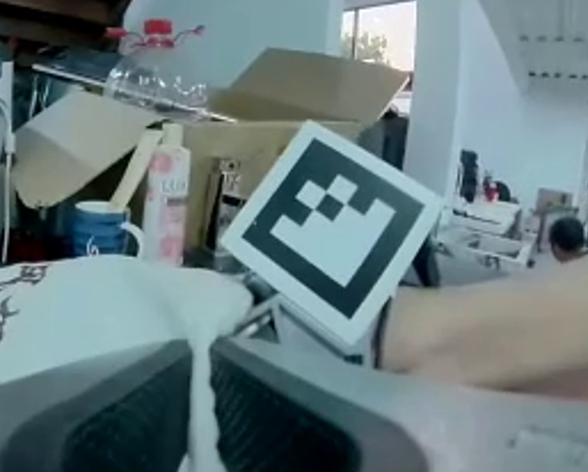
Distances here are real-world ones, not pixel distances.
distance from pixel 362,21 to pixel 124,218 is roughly 5177 mm
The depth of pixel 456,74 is 1741 mm.
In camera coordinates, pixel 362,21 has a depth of 4441 mm.
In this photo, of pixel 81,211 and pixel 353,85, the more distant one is pixel 353,85.
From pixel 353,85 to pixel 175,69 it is 538 mm.
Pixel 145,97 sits 592 mm from the camera.
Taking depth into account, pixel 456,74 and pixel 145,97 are 1745 mm apart.
